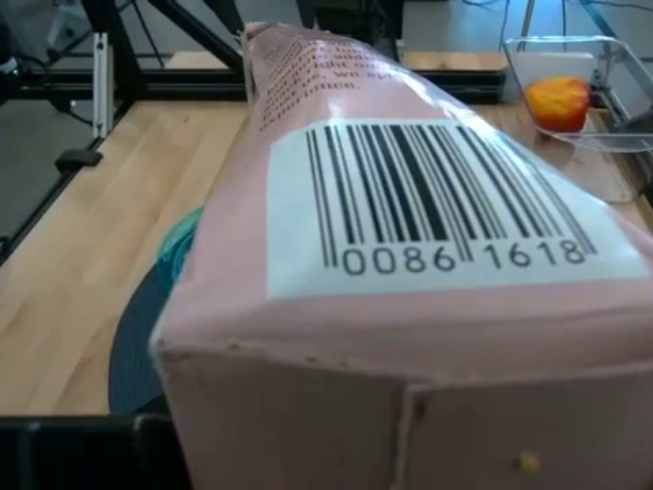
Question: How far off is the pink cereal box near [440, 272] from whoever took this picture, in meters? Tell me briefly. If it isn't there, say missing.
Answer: Close to 0.055 m.

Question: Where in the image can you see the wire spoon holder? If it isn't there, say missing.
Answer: missing

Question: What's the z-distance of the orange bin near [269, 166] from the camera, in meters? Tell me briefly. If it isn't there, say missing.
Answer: missing

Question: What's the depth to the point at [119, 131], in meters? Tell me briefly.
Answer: It's 0.672 m away.

